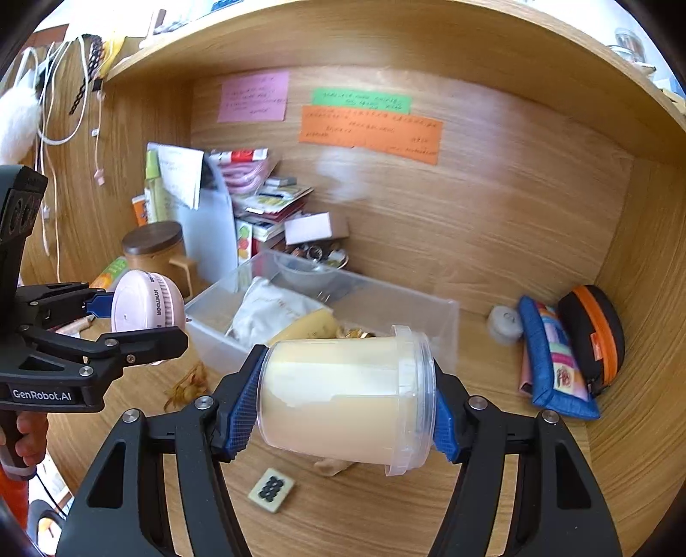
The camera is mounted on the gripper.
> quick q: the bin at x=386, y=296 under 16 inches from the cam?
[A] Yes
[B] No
A
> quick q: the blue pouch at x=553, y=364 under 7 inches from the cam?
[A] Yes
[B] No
B
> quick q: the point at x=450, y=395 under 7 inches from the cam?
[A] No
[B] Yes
B
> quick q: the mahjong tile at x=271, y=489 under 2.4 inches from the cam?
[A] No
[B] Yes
A
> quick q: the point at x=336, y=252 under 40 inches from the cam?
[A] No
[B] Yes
B
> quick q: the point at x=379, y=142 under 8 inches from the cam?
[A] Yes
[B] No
B
